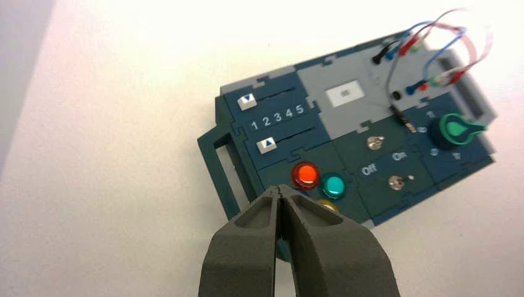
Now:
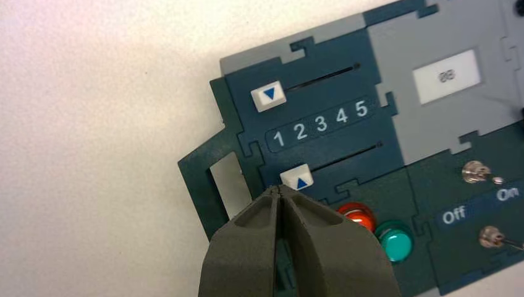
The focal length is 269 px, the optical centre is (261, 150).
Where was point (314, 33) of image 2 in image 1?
[268, 74]
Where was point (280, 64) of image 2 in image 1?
[252, 89]
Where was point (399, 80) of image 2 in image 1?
[318, 95]
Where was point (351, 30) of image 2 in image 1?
[288, 72]
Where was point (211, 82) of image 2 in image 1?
[215, 98]
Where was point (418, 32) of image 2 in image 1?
[324, 72]
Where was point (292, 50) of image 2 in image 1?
[258, 82]
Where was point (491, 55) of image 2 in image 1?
[366, 82]
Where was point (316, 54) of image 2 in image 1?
[271, 83]
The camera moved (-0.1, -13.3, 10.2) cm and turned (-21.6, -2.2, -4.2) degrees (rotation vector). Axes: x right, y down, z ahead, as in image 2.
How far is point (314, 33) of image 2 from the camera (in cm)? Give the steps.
In image 1: (268, 74)
Lens distortion: small
With the camera's turn undone = (268, 74) rotated by (21.6, 2.2, 4.2) degrees = (292, -54)
Disparity in y = -54 − 33 = -87 px
Pixels from centre = -54 − 150 = -204 px
Depth = (focal length × move down − pixels from centre × move ahead) ÷ disparity = (269 × (-13.3) − (-204) × 10.2) ÷ (-87) = (-3577.7 − (-2080.8)) ÷ (-87) = -1496.9 ÷ (-87) = 17.2 cm
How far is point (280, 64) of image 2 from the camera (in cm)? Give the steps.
In image 1: (252, 89)
Lens distortion: small
With the camera's turn undone = (252, 89) rotated by (21.6, 2.2, 4.2) degrees = (271, -34)
Disparity in y = -34 − 64 = -98 px
Pixels from centre = -34 − 150 = -184 px
Depth = (focal length × move down − pixels from centre × move ahead) ÷ disparity = (269 × (-13.3) − (-184) × 10.2) ÷ (-98) = (-3577.7 − (-1876.8)) ÷ (-98) = -1700.9 ÷ (-98) = 17.4 cm
